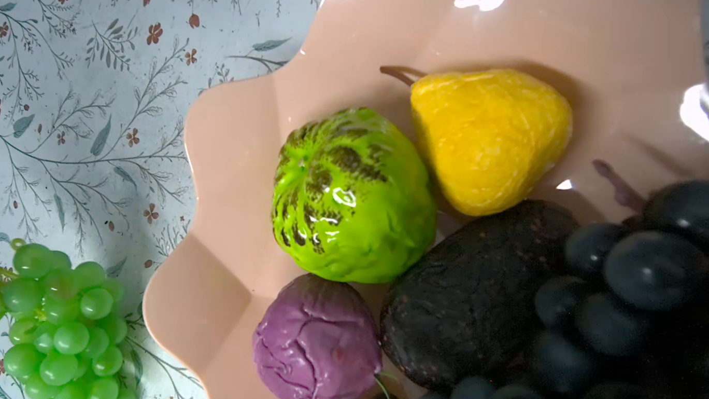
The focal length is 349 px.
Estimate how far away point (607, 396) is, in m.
0.088
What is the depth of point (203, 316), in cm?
18.6
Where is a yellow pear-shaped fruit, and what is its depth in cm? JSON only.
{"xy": [492, 136], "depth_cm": 12.3}
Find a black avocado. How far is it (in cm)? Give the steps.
Pixel: (472, 289)
Edges: (400, 368), (571, 217)
Apparent span = √((571 - 400)² + (368 - 217)²) = 228 px
True span ≈ 8.6 cm
Distance = focal length · true span / apparent span = 349 · 8.6 / 228 = 13.2 cm
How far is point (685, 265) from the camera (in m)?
0.082
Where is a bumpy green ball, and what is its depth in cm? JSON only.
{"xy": [352, 195], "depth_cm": 12.4}
